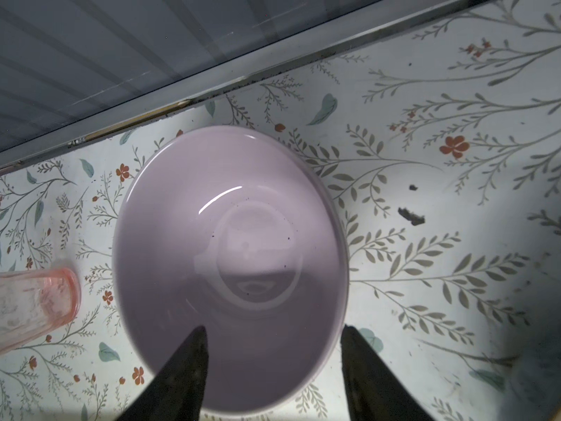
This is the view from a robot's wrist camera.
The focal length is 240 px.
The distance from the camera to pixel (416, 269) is 6.4 in.
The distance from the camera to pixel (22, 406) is 11.5 in.
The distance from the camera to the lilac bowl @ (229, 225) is 8.2 in.
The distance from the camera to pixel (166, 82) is 10.1 in.
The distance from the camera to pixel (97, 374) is 10.0 in.
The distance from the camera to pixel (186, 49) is 8.6 in.
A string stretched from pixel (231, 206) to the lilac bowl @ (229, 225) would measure 0.6 in.
